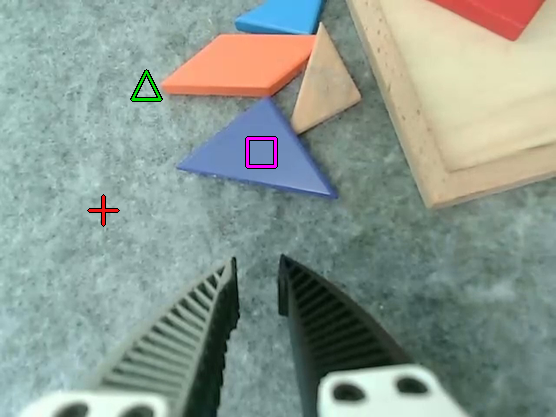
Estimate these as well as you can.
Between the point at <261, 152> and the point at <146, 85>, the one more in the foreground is the point at <261, 152>.
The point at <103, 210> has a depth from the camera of 6.8 in.
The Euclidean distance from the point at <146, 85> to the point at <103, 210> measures 2.4 in.
